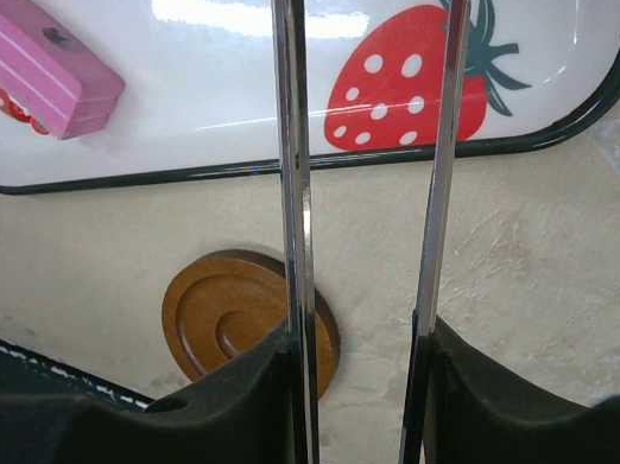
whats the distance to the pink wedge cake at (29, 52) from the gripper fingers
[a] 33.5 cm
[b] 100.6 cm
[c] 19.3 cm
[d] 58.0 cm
c
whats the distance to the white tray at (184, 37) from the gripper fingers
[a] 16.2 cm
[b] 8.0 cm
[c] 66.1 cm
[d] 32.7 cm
a
